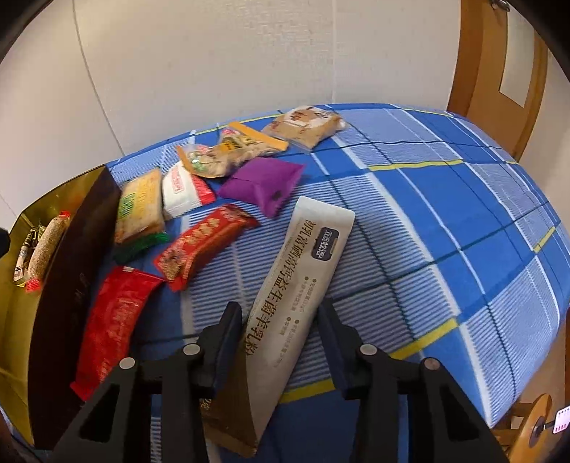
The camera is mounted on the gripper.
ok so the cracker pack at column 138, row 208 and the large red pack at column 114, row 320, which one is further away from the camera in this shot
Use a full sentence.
Between the cracker pack at column 138, row 208 and the large red pack at column 114, row 320, the greater distance from the camera belongs to the cracker pack.
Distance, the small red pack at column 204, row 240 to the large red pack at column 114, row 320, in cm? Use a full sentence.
A string stretched from the small red pack at column 204, row 240 to the large red pack at column 114, row 320 would measure 8.7 cm.
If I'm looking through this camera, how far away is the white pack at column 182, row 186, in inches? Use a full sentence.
The distance from the camera to the white pack at column 182, row 186 is 7.2 in.
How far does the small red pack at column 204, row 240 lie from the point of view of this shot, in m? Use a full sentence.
In this image, the depth of the small red pack at column 204, row 240 is roughly 0.143 m.
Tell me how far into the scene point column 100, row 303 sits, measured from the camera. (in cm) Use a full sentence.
The range from the camera to point column 100, row 303 is 11.6 cm.
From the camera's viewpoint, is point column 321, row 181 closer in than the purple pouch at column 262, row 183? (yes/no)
No.
